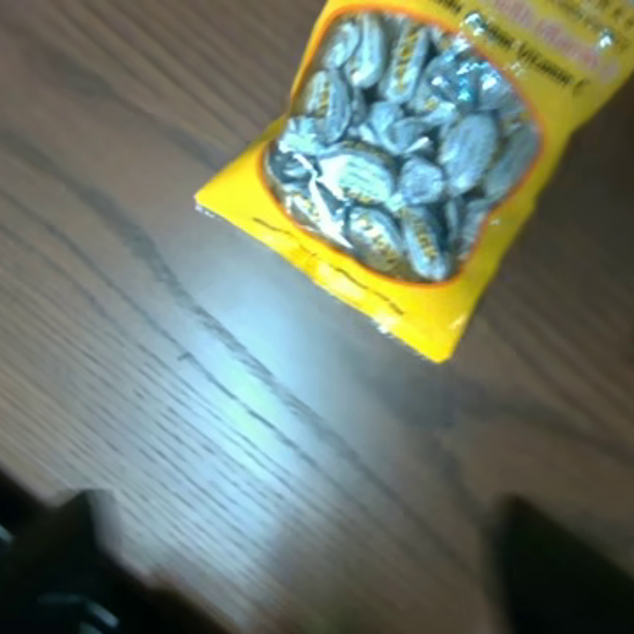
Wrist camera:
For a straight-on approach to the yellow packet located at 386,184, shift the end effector 3 cm right and 3 cm up.
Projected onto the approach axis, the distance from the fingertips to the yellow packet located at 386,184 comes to 13 cm.
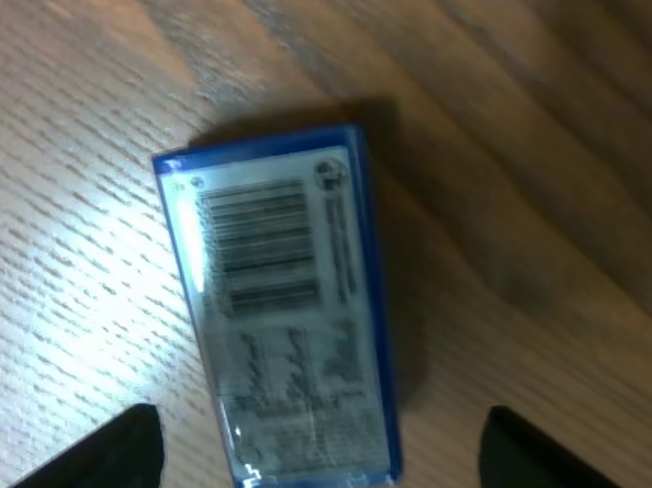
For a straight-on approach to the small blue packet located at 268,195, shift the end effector 1 cm left and 4 cm up.
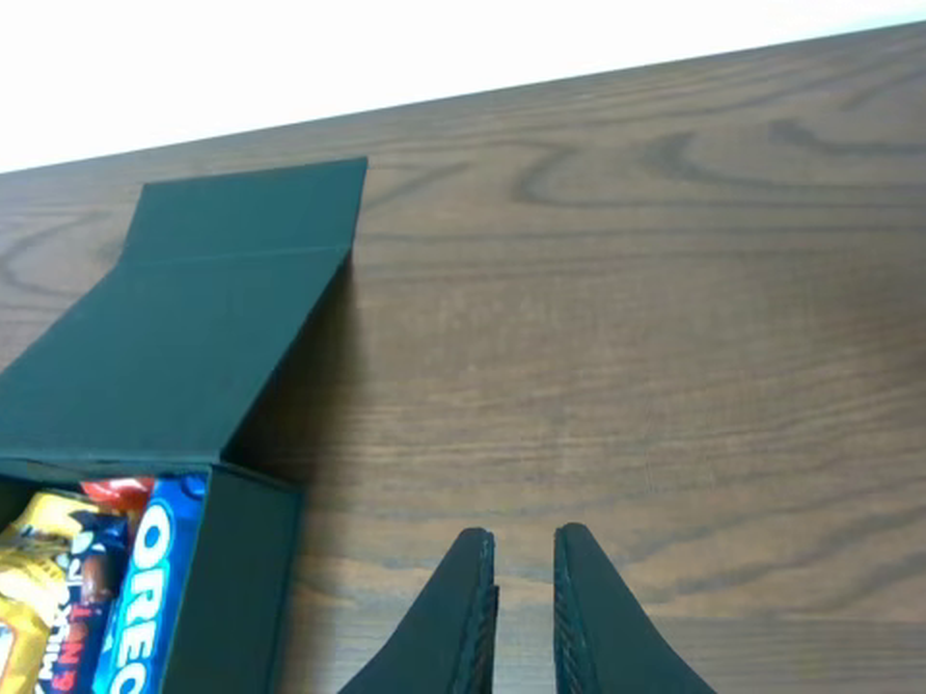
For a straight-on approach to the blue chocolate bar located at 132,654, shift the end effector 17 cm left and 17 cm down.
